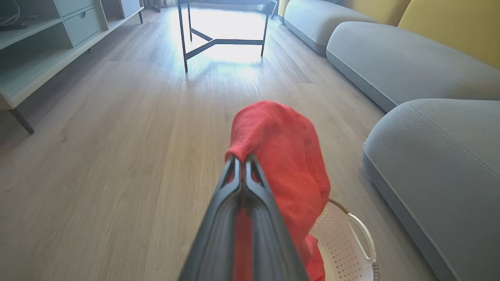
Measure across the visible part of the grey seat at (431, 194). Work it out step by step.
Actual span: about 47.2 cm
Opposite edges: (431, 98), (431, 267)
Span in the image = 267 - 98 = 169 px
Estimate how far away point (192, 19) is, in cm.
241.2
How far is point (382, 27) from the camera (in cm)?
131.7
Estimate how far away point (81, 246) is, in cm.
51.4
